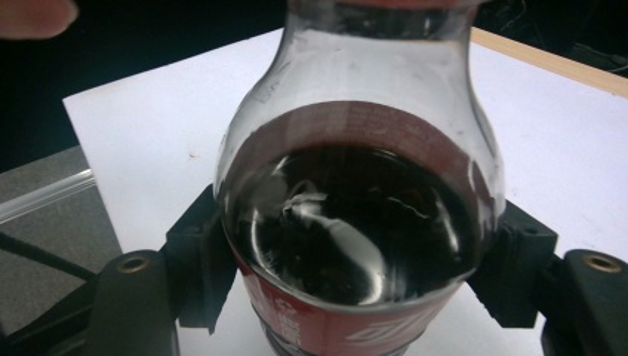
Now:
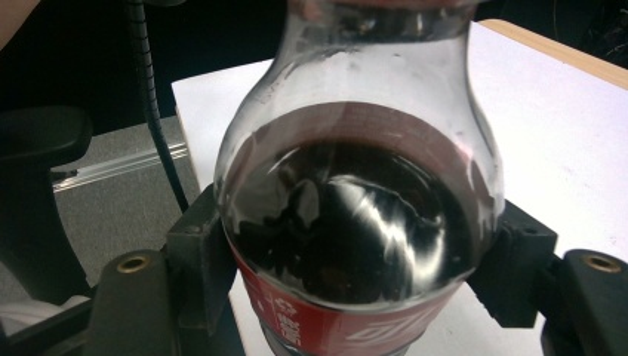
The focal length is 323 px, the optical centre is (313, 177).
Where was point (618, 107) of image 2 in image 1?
[506, 74]
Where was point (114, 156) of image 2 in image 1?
[24, 191]
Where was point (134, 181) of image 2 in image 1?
[53, 216]
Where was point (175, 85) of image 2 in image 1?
[68, 101]
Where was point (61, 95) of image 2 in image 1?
out of view
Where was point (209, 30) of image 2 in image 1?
[112, 39]
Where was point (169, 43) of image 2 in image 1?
[66, 57]
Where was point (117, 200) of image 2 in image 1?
[35, 240]
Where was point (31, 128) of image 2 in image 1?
out of view
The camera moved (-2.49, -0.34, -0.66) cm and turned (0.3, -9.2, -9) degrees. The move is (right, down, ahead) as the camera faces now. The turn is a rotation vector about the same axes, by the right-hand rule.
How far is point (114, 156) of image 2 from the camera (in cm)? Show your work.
Same point in image 1: (24, 191)
Lens distortion: small
Without the rotation = (24, 191) rotated by (-0.3, 9.2, 9) degrees = (107, 155)
Parallax in x = 107 - 114 = -7 px, too small to triangulate
Estimated depth ≈ 122.1 cm
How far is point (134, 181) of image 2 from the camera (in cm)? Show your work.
Same point in image 1: (53, 216)
Lens distortion: small
Without the rotation = (53, 216) rotated by (-0.3, 9.2, 9) degrees = (126, 180)
Parallax in x = 126 - 134 = -8 px, too small to triangulate
Estimated depth ≈ 114.1 cm
